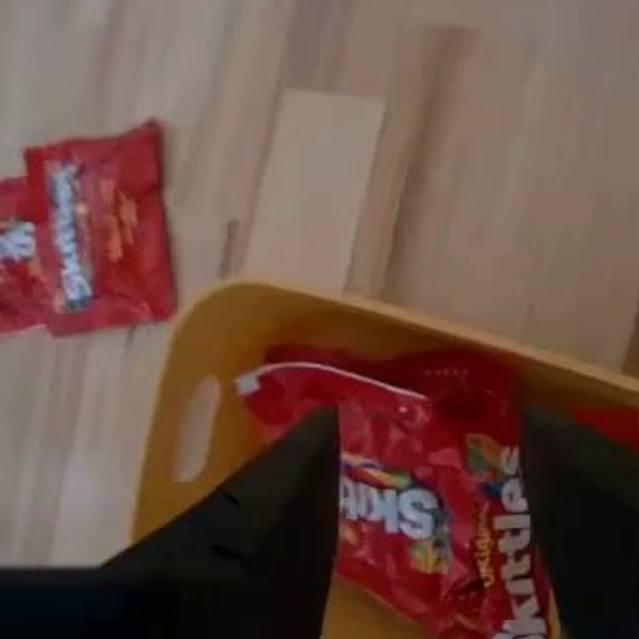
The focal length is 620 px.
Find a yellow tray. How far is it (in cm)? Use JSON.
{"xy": [249, 318], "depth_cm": 17.5}
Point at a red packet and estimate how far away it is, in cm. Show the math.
Position in the image: (96, 213)
Endpoints: (89, 139), (116, 326)
Size in pixels = sqrt((116 - 89)^2 + (326 - 139)^2) = 189 px
Actual size ≈ 8.1 cm
Distance from the camera = focal length * actual size / size in pixels = 620 * 8.1 / 189 = 26.6 cm
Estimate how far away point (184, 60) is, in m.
0.243
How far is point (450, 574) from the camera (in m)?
0.155
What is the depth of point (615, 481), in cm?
7.5
